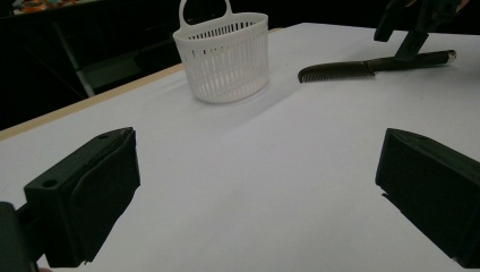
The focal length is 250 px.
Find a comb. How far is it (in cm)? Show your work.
Position in the image: (345, 70)
Edge pixels: (298, 76), (453, 59)
Size in the image = √((453 - 298)² + (76 - 59)²) = 156 px
Real size ≈ 22.7 cm
Depth = focal length · real size / size in the image = 250 · 22.7 / 156 = 36.4 cm
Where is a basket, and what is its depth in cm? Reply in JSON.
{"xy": [222, 44], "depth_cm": 30.0}
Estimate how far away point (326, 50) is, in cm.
48.8
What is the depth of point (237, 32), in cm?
29.6
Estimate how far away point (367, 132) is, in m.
0.264
